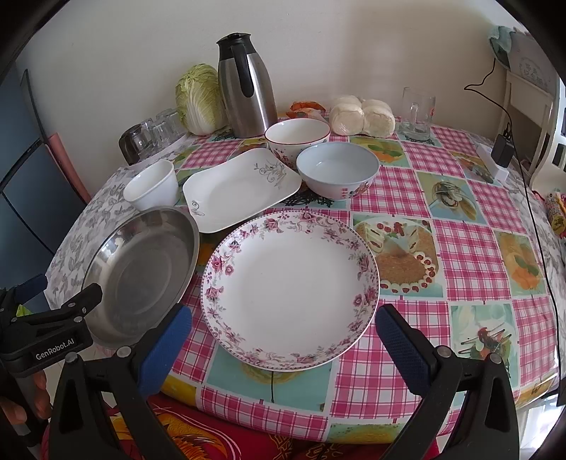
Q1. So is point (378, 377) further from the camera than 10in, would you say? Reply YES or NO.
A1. NO

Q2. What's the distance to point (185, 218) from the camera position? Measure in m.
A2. 0.287m

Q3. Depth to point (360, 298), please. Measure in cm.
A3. 19.9cm

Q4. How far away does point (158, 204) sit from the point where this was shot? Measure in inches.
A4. 12.9in

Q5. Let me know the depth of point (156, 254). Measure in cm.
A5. 29.5cm

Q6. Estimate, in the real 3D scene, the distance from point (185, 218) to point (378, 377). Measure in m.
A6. 0.306m

